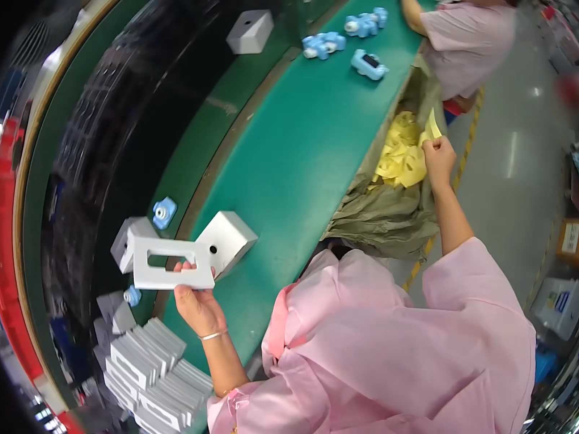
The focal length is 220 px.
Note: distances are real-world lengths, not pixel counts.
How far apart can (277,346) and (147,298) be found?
0.533 meters

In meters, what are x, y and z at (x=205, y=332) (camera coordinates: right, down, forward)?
(-0.144, 0.189, 0.314)

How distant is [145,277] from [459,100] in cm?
124.5

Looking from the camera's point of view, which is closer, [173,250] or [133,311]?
[173,250]

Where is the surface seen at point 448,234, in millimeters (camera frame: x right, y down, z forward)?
(298, 33, 340)

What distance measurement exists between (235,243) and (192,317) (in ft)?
0.603

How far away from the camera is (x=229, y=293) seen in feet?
1.852

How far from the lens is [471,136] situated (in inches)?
43.32

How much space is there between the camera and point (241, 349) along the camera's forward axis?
55.7 centimetres

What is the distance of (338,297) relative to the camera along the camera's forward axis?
0.344 metres

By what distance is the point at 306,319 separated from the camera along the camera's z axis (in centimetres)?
32.9

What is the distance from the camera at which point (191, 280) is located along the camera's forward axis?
32.1 cm

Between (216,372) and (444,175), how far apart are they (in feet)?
1.851

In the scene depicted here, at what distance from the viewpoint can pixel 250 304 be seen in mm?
552

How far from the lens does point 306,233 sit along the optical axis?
513mm

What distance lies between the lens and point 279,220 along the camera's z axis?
52.4 centimetres

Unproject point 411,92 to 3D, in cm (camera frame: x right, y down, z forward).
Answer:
(48.9, -52.0, 71.2)

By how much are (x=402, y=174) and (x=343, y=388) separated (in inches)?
29.14

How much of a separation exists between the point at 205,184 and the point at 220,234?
0.182 metres
